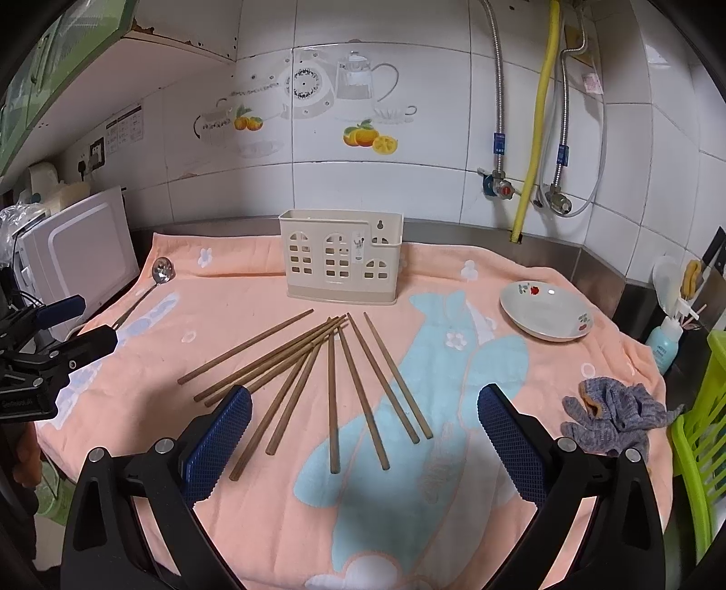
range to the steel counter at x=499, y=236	49.3 cm
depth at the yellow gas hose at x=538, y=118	33.0 cm
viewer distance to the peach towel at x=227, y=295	48.0 cm
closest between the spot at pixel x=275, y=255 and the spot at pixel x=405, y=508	the spot at pixel x=405, y=508
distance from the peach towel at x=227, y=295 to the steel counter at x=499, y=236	53.7 cm
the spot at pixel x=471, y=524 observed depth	17.3 cm
